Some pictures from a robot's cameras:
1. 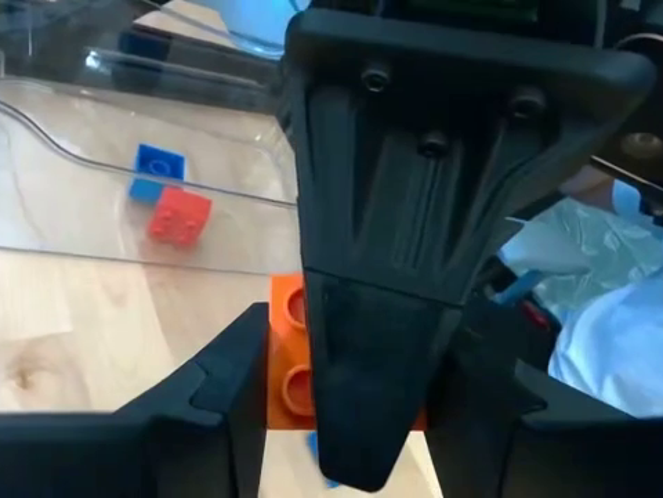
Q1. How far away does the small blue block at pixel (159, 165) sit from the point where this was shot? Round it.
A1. About 32 cm.

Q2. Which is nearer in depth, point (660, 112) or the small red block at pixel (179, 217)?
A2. That would be point (660, 112).

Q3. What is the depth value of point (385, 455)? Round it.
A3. Estimated at 8 cm.

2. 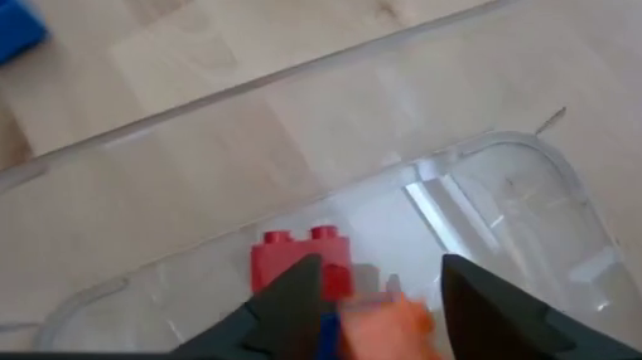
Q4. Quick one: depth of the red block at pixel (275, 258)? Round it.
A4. Its depth is about 13 cm.

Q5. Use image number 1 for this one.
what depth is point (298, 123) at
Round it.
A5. 8 cm, roughly.

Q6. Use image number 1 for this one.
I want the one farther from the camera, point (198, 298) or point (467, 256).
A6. Point (198, 298), by depth.

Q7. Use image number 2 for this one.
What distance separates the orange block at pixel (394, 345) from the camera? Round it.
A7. That's 11 cm.

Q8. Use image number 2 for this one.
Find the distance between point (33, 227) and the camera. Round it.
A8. Somewhere near 17 cm.

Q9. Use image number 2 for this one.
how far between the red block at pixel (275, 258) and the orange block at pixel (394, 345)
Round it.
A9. I'd say 5 cm.

